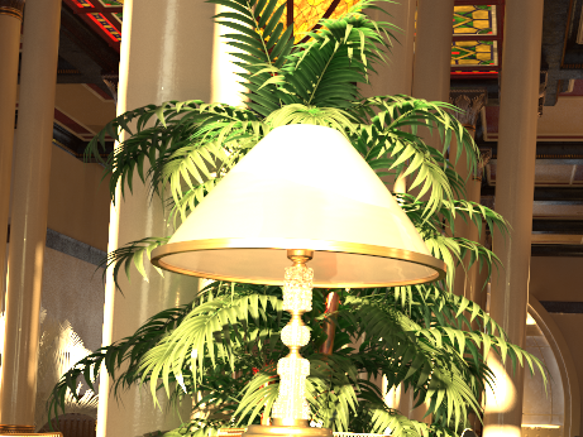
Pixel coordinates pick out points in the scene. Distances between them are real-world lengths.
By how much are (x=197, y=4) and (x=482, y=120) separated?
16311 millimetres

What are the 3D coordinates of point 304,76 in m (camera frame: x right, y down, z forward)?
(0.02, -0.30, 2.41)

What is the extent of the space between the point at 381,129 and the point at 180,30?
81 centimetres

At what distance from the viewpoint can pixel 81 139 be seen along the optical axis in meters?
21.5

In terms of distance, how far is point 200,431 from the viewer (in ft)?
7.38

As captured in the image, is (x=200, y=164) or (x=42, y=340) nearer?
(x=200, y=164)

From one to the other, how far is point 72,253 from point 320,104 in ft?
64.4

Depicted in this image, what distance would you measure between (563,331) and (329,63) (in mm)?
29979

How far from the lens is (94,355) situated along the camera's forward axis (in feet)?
7.79

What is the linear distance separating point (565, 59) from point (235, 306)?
13673 mm

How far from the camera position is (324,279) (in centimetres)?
177

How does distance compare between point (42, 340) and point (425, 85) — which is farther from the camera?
point (42, 340)

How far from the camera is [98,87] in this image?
59.6ft

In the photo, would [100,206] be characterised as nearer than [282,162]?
No

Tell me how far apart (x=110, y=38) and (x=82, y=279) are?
24.9ft

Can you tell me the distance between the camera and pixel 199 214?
4.91 feet

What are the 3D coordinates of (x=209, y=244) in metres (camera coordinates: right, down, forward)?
(-0.10, 0.03, 1.41)

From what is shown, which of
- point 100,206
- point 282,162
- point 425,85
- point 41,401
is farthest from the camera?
point 100,206

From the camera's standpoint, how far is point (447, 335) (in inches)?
88.3

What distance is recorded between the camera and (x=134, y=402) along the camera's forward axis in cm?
273

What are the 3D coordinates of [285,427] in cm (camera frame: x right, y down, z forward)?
(0, 29, 148)

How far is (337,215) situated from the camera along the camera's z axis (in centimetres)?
143

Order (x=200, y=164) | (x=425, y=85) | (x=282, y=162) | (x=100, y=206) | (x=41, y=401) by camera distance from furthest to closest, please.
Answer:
(x=100, y=206), (x=41, y=401), (x=425, y=85), (x=200, y=164), (x=282, y=162)
